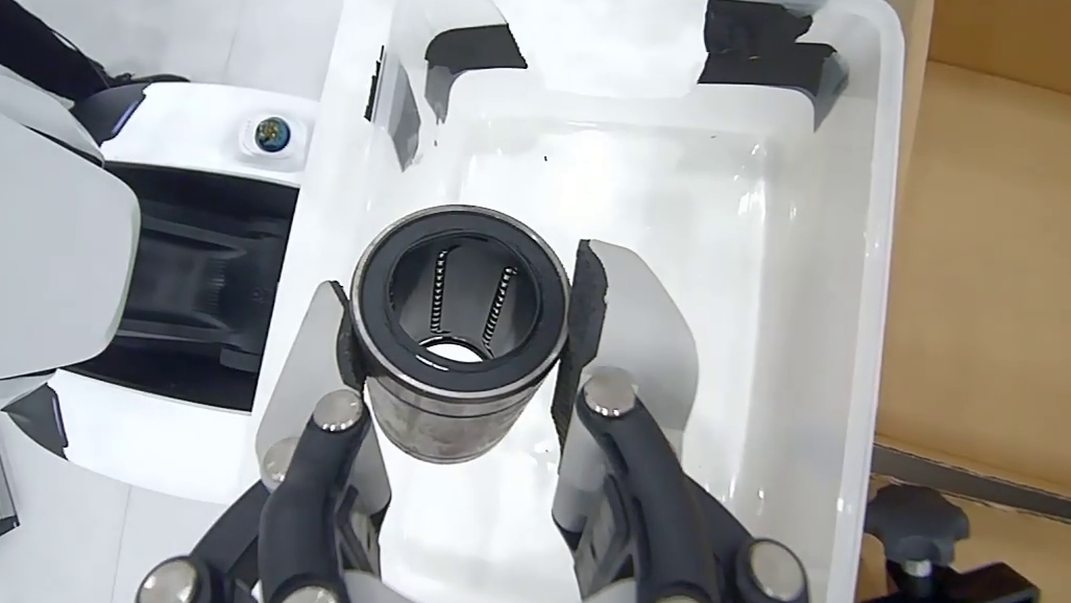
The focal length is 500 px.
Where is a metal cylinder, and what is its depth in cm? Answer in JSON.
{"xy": [459, 274], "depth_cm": 13.1}
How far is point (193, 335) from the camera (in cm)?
68.7
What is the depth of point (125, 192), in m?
0.368
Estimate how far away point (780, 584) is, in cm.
6.8
